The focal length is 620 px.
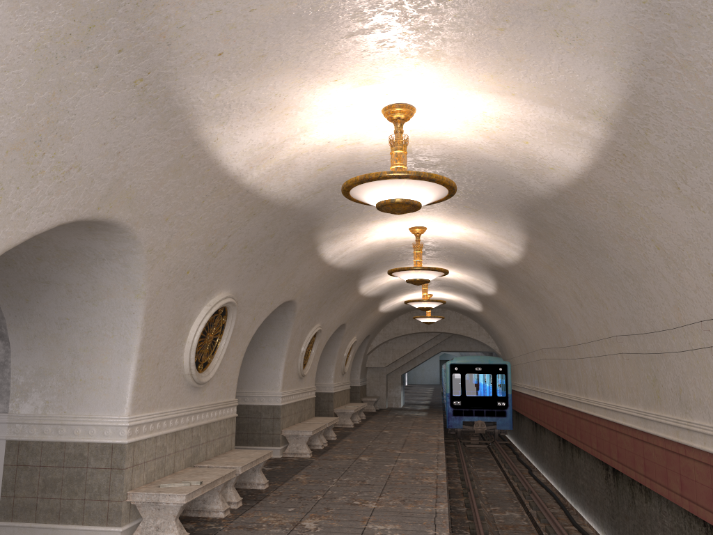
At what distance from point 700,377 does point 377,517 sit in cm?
380

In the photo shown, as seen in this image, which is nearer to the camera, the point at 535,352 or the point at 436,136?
the point at 436,136

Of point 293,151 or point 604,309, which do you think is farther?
point 604,309

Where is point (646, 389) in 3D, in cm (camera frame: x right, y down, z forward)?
(355, 149, 755)

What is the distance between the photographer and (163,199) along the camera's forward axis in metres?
5.23

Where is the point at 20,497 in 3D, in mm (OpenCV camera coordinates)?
(-3321, 2275, 6104)

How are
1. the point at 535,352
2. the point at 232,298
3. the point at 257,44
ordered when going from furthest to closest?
1. the point at 535,352
2. the point at 232,298
3. the point at 257,44

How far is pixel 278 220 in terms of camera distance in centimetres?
746

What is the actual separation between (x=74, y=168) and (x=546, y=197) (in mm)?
4809

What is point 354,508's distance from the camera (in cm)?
767

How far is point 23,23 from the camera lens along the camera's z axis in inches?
120

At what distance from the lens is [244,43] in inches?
160

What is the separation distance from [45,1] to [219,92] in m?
1.56

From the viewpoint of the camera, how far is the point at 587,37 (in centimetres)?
378

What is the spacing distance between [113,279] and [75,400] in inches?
54.6

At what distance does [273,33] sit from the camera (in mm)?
4051

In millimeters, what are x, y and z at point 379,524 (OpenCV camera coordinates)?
(253, 2866, 6897)

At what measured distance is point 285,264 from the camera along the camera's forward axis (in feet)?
29.8

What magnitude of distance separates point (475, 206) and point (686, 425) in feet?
12.0

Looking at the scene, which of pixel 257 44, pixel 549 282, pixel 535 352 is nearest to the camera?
pixel 257 44

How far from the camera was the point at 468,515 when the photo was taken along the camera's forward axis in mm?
11340

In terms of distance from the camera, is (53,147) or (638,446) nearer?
(53,147)

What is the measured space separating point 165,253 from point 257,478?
433 cm
